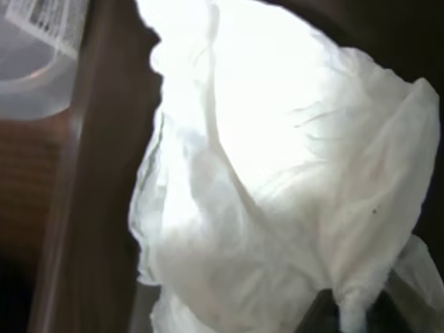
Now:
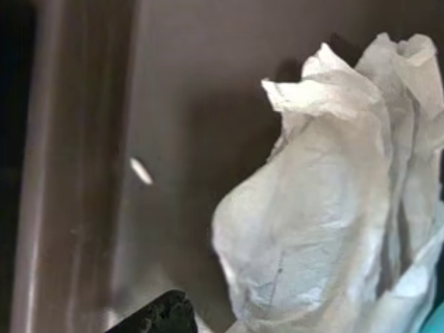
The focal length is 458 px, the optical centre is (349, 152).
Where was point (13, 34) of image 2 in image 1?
[9, 328]
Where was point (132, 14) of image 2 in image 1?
[131, 296]
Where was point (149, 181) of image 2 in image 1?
out of view
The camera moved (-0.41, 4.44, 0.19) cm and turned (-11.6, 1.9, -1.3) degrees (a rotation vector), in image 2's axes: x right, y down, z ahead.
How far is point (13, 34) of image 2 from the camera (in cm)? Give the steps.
Same point in image 1: (9, 328)
Lens distortion: too large to triangulate
Estimated depth ≈ 10.4 cm
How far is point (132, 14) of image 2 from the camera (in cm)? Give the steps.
Same point in image 1: (131, 296)
Lens distortion: small
With the camera's turn undone = (131, 296) rotated by (11.6, -1.9, 1.3) degrees = (119, 195)
Shift in y = 195 - 14 = 181 px
Pixels from centre = 195 - 152 = 43 px
Depth = (focal length × move down - pixels from centre × move ahead) / shift = (458 × 4.44 - 43 × 0.19) / 181 = (2033.52 - 8.17) / 181 = 2025.35 / 181 = 11.2 cm
